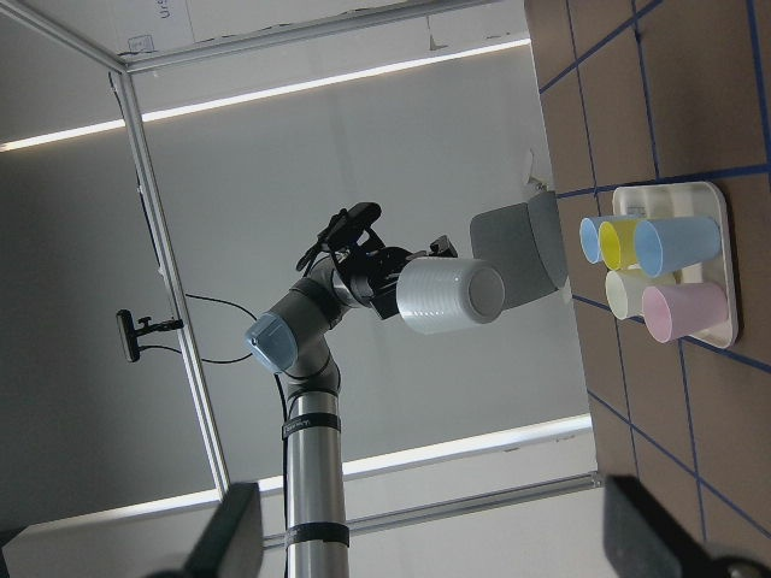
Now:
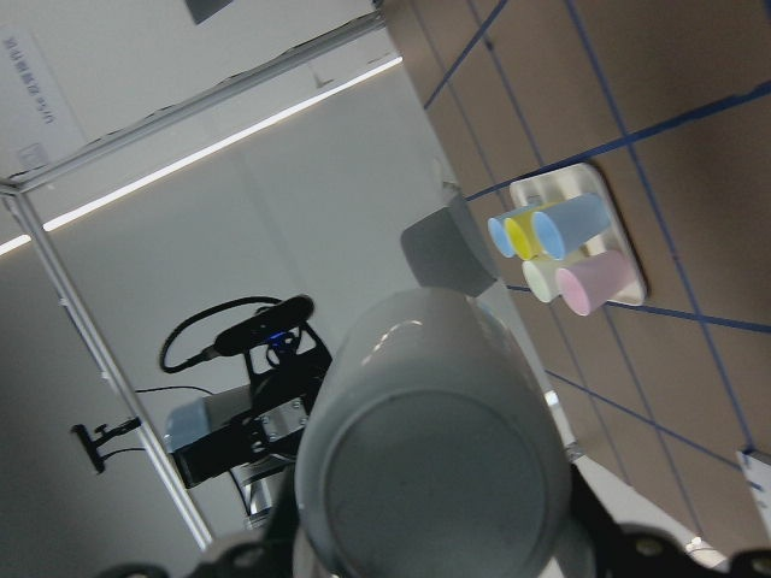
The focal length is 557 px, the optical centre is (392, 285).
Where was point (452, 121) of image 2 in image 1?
[569, 109]
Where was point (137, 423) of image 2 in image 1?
[180, 325]
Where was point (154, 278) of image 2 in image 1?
[225, 196]
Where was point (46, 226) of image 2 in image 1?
[142, 116]
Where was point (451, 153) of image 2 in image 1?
[556, 144]
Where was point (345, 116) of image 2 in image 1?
[451, 84]
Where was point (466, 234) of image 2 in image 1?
[540, 234]
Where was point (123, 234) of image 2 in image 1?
[208, 145]
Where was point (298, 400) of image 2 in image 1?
moved
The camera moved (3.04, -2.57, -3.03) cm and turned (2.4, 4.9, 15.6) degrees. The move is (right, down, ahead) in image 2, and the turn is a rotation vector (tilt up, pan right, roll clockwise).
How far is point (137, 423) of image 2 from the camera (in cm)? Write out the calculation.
In image 1: (180, 325)
Lens distortion: small
Without the rotation = (180, 325) rotated by (-2.4, -4.9, -15.6) degrees = (145, 415)
Disparity in x = 145 - 137 = 8 px, too small to triangulate
Depth ≈ 125.1 cm
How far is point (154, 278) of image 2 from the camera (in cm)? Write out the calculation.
In image 1: (225, 196)
Lens distortion: small
Without the rotation = (225, 196) rotated by (-2.4, -4.9, -15.6) degrees = (158, 273)
Disparity in y = 273 - 278 = -5 px, too small to triangulate
Depth ≈ 234.2 cm
